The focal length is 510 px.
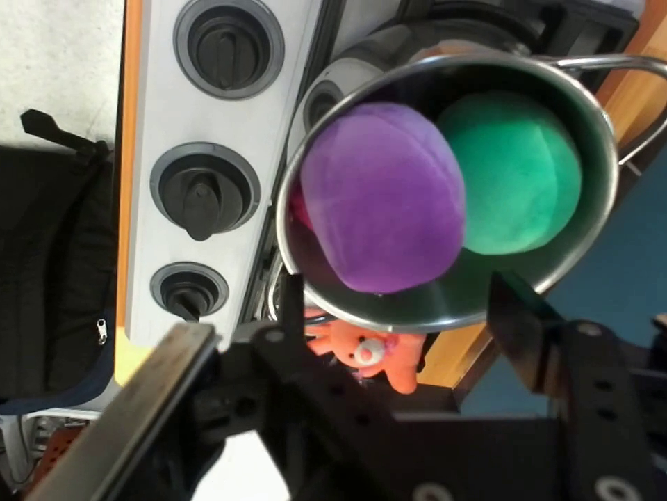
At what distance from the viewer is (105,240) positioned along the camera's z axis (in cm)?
82.7

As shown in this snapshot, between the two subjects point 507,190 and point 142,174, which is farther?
point 142,174

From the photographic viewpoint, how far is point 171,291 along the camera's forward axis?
317 millimetres

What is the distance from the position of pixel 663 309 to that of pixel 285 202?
0.168 meters

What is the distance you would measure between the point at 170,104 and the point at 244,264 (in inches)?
4.21

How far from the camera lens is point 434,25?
219 millimetres

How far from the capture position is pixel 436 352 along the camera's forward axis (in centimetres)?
39.0

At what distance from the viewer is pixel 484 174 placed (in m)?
0.194

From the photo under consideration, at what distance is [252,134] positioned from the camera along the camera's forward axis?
25.9cm

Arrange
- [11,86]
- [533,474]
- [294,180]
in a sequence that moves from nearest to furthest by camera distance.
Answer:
[533,474] < [294,180] < [11,86]

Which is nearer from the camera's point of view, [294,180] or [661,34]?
[294,180]

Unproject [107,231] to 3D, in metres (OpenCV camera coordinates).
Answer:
(-0.372, -0.031, 0.831)

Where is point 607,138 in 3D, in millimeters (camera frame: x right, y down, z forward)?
(99, -41, 186)

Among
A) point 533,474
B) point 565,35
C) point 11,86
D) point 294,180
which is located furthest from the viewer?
point 11,86

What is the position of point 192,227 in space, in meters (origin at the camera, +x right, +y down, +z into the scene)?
(-0.075, -0.012, 0.268)

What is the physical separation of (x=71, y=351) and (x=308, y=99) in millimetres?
717

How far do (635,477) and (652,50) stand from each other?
259mm

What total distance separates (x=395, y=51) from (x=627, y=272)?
0.153 m

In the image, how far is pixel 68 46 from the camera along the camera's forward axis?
0.785 meters

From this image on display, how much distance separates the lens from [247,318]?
13.09 inches

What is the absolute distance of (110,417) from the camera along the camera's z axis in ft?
0.292

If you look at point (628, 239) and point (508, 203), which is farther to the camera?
point (628, 239)
